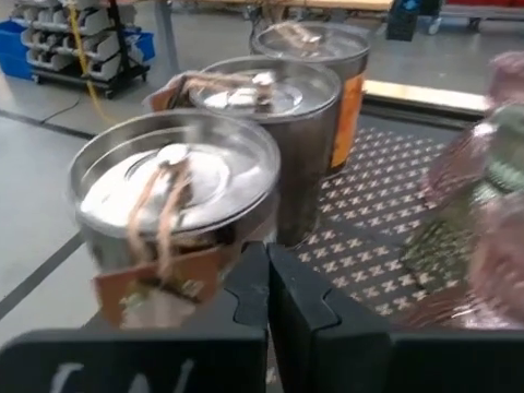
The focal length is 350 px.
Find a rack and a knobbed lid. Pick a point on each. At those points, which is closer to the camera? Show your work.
Rack: pixel (42, 15), depth: about 258.6 cm
Knobbed lid: pixel (228, 149), depth: about 14.0 cm
Comparison: 14.0 < 258.6
Closer to the camera: knobbed lid
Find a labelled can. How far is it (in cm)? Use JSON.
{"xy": [316, 43], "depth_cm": 23.3}
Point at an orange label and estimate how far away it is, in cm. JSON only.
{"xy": [353, 96], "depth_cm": 22.8}
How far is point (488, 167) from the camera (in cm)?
15.8
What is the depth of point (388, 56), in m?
3.313
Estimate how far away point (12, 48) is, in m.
2.951
